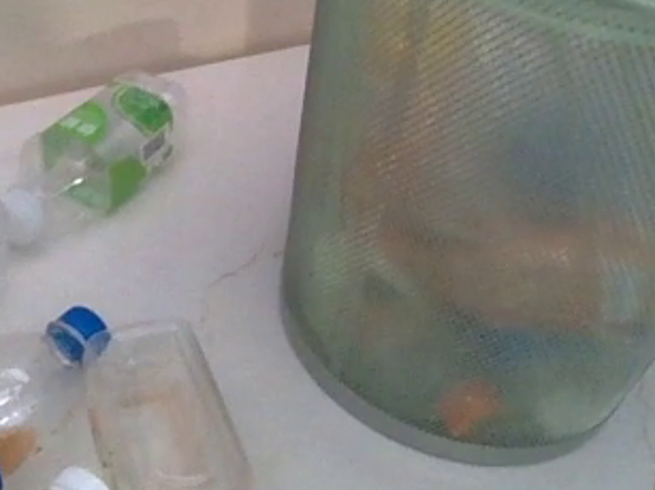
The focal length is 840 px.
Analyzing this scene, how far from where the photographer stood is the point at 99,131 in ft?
1.737

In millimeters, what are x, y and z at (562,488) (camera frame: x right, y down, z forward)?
(120, 126, 469)

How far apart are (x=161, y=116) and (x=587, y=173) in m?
0.320

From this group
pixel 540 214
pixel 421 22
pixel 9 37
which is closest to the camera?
pixel 421 22

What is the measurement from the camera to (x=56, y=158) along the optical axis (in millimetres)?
516

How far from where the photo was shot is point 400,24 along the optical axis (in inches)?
12.65

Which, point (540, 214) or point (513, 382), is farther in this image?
point (513, 382)

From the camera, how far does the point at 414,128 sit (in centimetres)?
34.2

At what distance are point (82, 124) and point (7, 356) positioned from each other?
188 mm

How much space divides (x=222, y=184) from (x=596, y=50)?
1.157ft

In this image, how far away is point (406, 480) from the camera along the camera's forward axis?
0.452m

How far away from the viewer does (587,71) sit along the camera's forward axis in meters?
0.296

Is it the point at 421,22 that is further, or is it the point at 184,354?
the point at 184,354

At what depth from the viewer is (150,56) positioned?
68.2 centimetres

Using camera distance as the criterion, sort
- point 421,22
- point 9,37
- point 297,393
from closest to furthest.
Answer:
point 421,22, point 297,393, point 9,37

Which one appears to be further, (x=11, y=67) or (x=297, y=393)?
(x=11, y=67)

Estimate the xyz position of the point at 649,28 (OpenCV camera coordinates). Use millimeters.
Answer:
(103, -70, 278)

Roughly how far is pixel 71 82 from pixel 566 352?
0.436 meters

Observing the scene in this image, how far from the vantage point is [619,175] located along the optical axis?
32.7cm

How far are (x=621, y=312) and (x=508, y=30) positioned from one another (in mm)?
158

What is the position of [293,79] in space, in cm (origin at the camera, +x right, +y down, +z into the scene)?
(-3.0, -14.3, 71.9)

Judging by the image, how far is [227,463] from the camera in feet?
1.256

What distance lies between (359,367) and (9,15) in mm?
363
